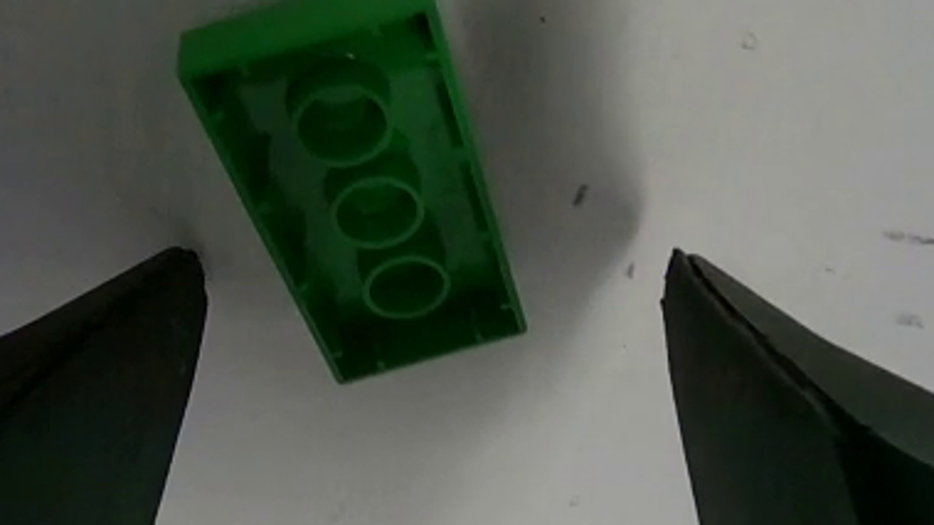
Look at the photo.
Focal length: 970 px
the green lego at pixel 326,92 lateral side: Left.
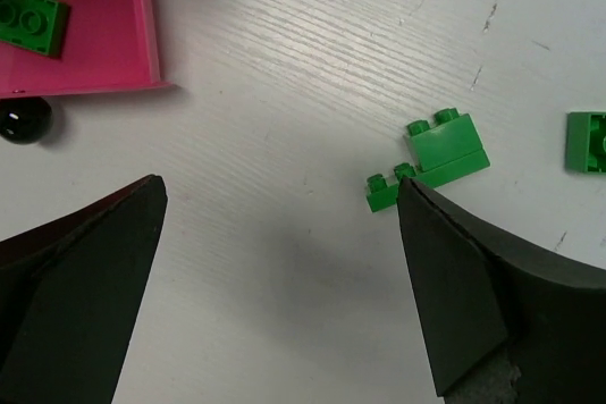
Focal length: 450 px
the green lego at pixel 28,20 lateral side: Left.
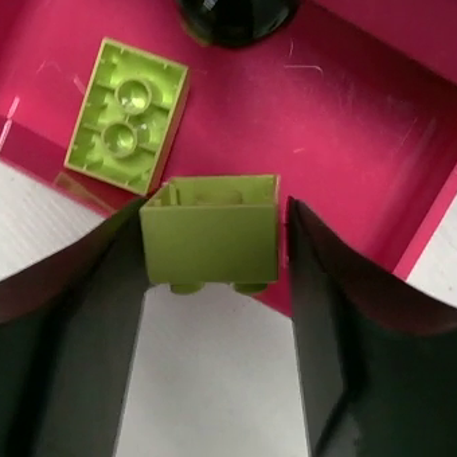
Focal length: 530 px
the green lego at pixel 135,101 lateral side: Left.
